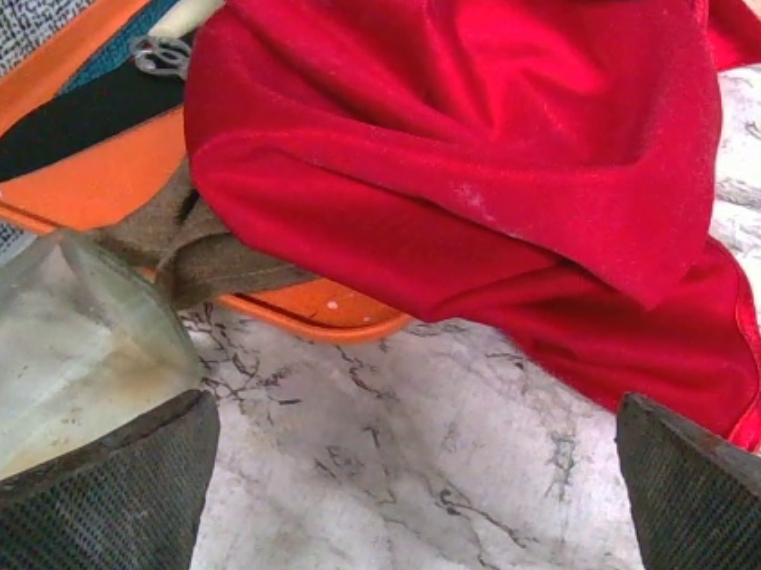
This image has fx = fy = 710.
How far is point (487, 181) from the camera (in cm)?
19.1
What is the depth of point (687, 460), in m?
0.107
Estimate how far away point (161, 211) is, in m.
0.240
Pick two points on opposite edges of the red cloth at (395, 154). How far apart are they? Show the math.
True size ≈ 16.4 cm
Opposite edges: (187, 146), (714, 168)
Size in pixels = √((714 - 187)² + (168 - 146)²) = 527 px
